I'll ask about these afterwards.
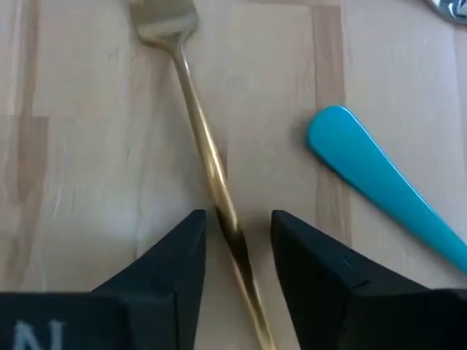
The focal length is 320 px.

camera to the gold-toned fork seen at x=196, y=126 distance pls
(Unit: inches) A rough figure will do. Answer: 4
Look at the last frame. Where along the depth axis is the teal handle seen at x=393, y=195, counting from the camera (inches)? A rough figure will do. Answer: 4
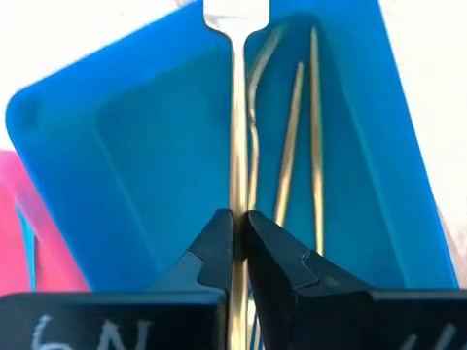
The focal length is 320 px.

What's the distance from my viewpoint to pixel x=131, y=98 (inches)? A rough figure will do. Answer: 8
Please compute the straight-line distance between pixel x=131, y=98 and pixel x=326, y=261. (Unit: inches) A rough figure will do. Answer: 7
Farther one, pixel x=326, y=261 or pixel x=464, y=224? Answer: pixel x=464, y=224
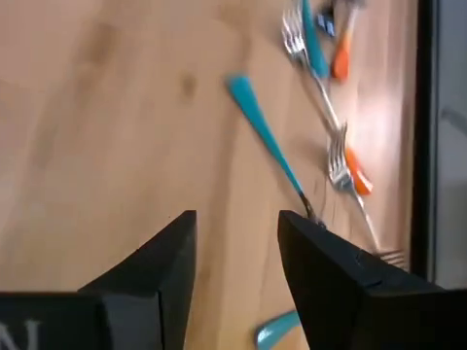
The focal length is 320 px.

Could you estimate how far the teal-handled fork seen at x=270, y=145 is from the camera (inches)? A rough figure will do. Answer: 11
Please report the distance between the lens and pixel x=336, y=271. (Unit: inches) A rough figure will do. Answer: 3
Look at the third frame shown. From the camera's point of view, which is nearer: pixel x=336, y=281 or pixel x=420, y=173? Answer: pixel x=336, y=281
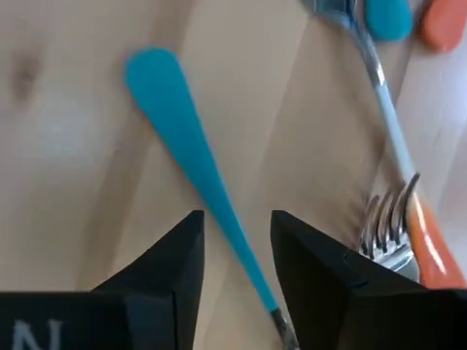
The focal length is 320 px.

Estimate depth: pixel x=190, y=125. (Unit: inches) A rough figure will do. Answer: 5
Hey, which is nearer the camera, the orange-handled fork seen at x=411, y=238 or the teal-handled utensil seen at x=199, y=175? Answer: teal-handled utensil
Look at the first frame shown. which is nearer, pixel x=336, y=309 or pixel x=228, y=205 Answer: pixel x=336, y=309
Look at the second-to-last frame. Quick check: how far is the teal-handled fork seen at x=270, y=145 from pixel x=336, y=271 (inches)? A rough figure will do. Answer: 8
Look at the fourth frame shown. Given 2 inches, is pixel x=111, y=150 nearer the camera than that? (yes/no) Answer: No.
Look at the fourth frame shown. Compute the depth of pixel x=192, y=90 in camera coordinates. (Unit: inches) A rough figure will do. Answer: 5
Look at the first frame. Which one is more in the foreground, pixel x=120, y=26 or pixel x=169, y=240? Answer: pixel x=169, y=240
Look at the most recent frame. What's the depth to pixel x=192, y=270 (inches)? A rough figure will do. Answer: 3
